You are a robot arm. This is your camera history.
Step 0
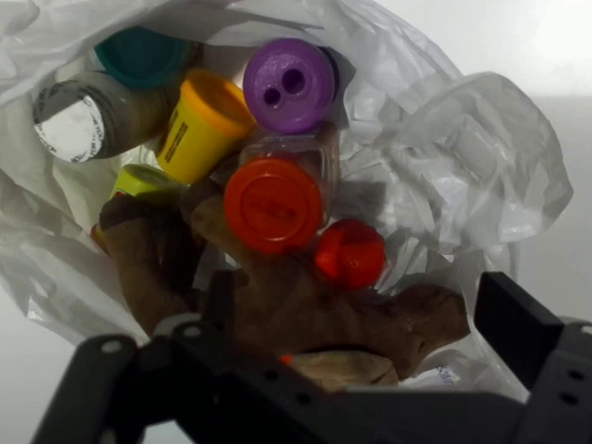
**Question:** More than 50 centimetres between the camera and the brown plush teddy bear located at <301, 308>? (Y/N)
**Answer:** N

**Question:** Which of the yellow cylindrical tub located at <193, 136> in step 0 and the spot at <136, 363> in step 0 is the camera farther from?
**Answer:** the yellow cylindrical tub located at <193, 136> in step 0

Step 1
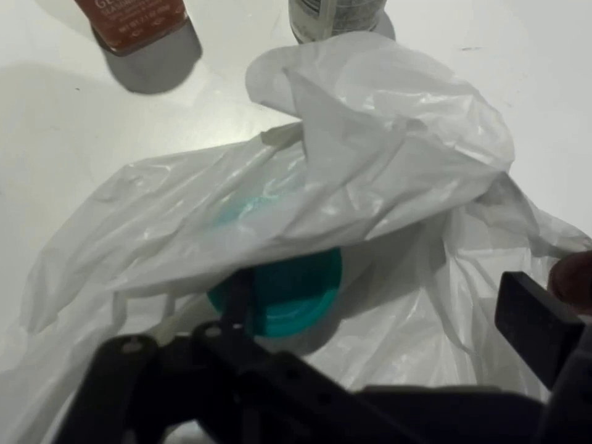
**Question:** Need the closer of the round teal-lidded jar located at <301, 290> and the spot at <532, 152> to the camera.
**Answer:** the round teal-lidded jar located at <301, 290>

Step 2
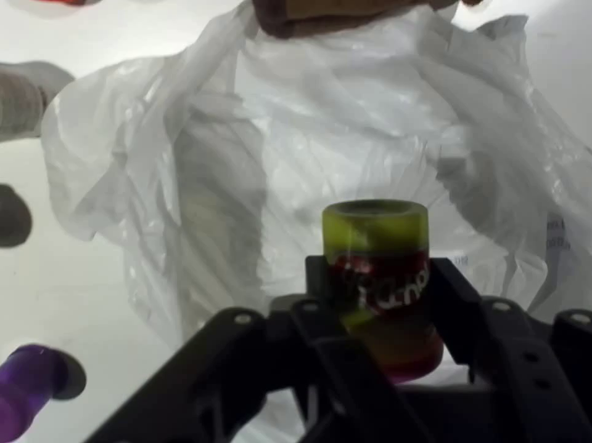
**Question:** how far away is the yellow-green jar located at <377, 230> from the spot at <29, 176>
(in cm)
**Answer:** 26.0 centimetres

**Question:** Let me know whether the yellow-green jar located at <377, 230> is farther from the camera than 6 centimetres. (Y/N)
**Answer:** Y

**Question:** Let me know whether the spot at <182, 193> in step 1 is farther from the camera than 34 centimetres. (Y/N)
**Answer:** N

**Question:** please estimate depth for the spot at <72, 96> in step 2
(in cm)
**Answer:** 26.8 centimetres

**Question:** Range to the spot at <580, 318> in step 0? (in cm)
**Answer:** 30.5 centimetres

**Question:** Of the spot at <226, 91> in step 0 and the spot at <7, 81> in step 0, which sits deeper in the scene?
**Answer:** the spot at <226, 91> in step 0

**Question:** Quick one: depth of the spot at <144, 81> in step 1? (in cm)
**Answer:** 22.7 centimetres

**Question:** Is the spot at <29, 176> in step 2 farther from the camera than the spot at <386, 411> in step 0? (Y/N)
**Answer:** Y

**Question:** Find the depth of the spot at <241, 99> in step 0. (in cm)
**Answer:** 27.2 centimetres

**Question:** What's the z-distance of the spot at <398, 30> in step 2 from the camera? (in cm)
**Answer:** 25.8 centimetres

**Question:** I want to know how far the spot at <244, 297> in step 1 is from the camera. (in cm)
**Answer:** 13.4 centimetres

